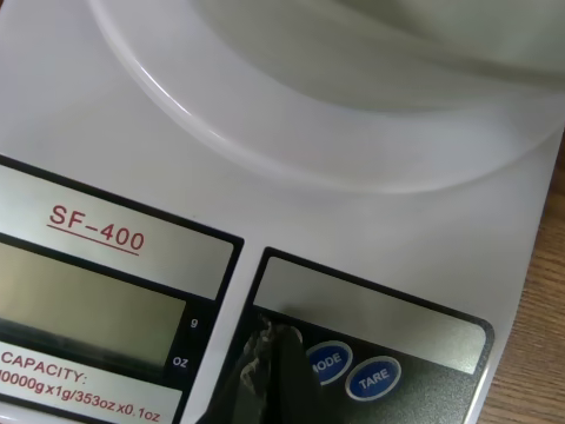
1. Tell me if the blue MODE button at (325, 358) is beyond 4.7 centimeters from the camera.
yes
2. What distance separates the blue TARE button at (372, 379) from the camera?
The blue TARE button at (372, 379) sits 10.2 centimeters from the camera.
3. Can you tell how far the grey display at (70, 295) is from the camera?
As far as I can tell, the grey display at (70, 295) is 9.2 centimeters from the camera.
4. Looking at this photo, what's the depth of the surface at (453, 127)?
The surface at (453, 127) has a depth from the camera of 8.9 centimeters.
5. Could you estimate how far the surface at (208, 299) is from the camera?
The estimated depth of the surface at (208, 299) from the camera is 9.6 centimeters.
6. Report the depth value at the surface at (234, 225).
Relative to the camera, the surface at (234, 225) sits at a depth of 9.6 centimeters.
